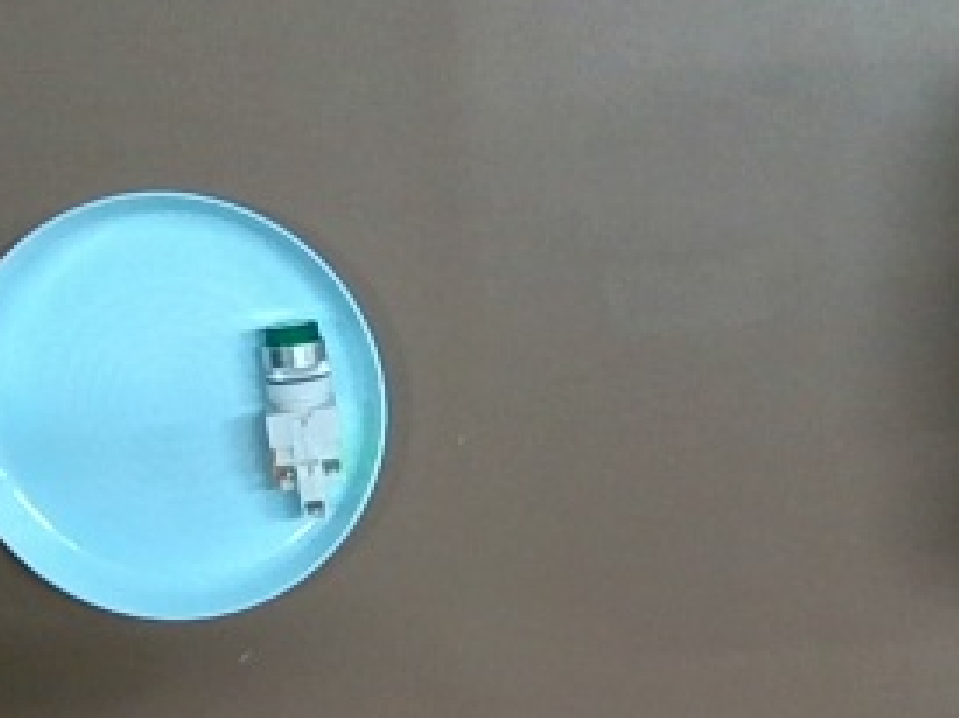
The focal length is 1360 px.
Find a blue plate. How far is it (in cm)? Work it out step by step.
Position in the image: (106, 394)
Edges: (168, 194), (168, 618)
Size in pixels = 618 - 194 = 424 px
Real size ≈ 18.3 cm
Depth = focal length * real size / size in pixels = 1360 * 18.3 / 424 = 58.7 cm
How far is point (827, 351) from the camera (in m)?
0.59
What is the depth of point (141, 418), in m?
0.59
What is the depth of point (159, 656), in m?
0.62
